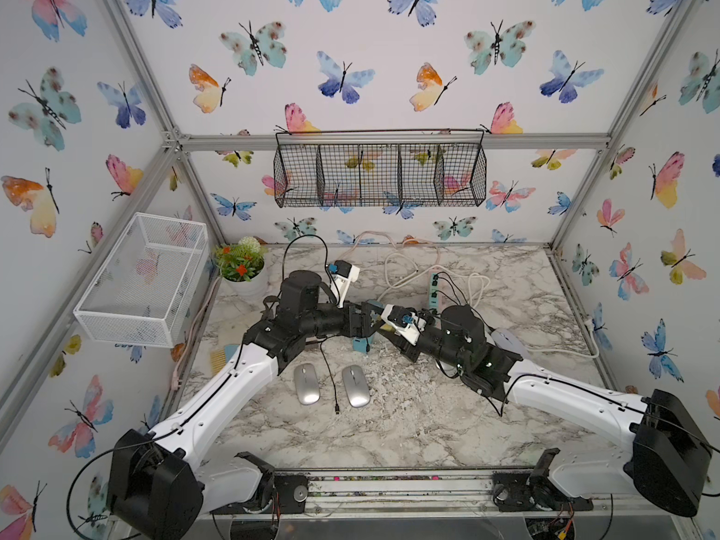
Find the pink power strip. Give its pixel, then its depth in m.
(433, 277), 1.042 m
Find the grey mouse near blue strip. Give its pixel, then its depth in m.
(356, 387), 0.889 m
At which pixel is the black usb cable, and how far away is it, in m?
(338, 410), 0.872 m
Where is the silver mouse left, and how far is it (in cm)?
(306, 376), 90.9 cm
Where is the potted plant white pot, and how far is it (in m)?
(235, 288), 1.025 m
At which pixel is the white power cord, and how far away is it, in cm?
(386, 257), 120.2 cm
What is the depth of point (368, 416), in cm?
86.6
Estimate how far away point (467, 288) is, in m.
1.10
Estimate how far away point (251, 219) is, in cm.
118.8
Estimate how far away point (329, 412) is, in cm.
87.0
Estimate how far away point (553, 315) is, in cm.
105.2
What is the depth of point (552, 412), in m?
0.53
